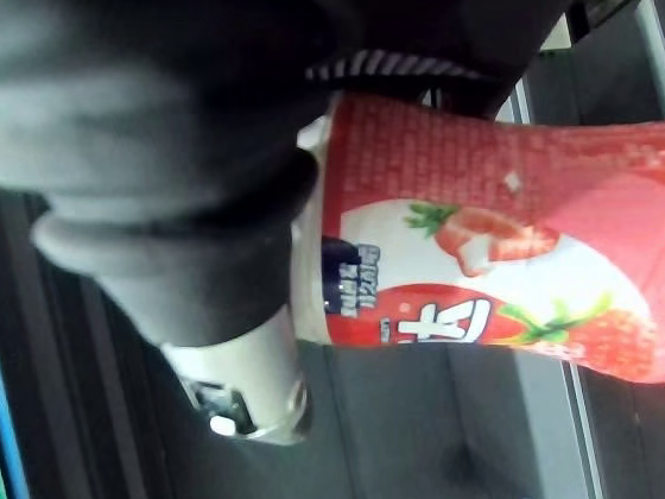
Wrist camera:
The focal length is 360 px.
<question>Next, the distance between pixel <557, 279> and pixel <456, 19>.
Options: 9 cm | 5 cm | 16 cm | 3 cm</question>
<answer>5 cm</answer>
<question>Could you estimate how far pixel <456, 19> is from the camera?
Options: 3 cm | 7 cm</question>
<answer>7 cm</answer>
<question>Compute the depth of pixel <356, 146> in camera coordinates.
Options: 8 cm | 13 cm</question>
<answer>8 cm</answer>
